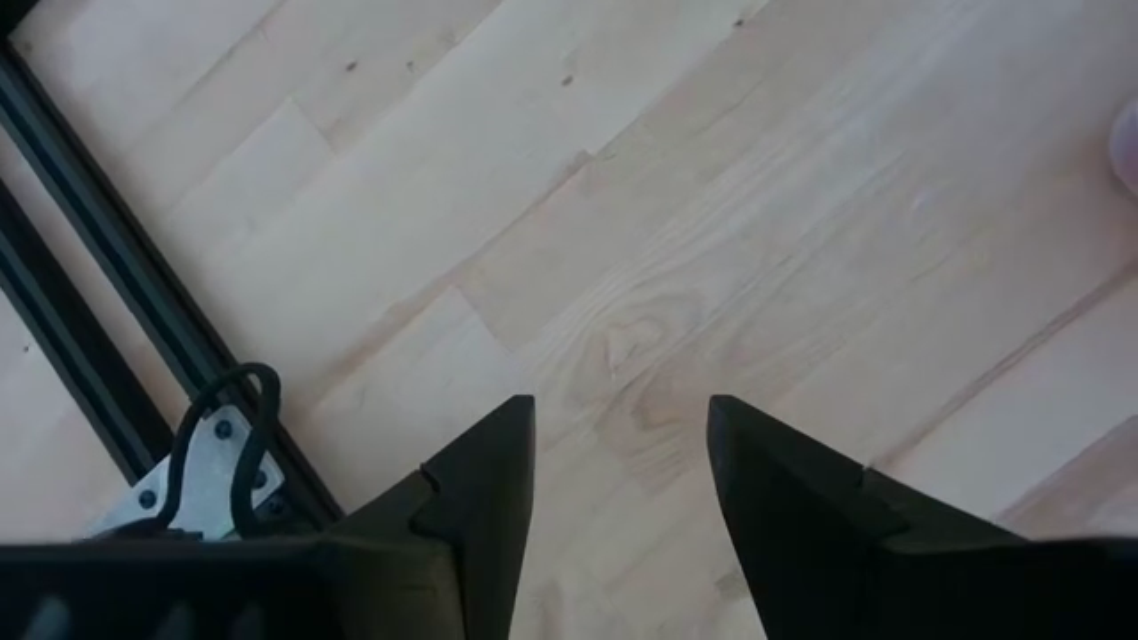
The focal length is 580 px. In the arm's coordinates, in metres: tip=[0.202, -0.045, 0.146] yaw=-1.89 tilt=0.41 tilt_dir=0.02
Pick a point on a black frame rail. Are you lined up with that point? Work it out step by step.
Black frame rail: at (200, 358)
Where the gripper would land: (647, 379)
Error right in the image: about -0.223 m
Error up in the image: about 0.011 m
Image right, in the arm's axes = (cos(yaw), sin(yaw)) = (cos(-1.89), sin(-1.89)) = (-0.314, -0.949)
Image up, in the arm's axes = (-sin(yaw), cos(yaw)) = (0.949, -0.314)
Move = error right * image right + error up * image up = -0.223 * (-0.314, -0.949) + 0.011 * (0.949, -0.314) = (0.080, 0.208) m
New position = tip + move = (0.202, -0.045) + (0.080, 0.208) = (0.282, 0.163) m
Length of the move = sqrt(0.080^2 + 0.208^2) = 0.223 m
Lined up (within 0.02 m)? 0.223 >= 0.02, so no
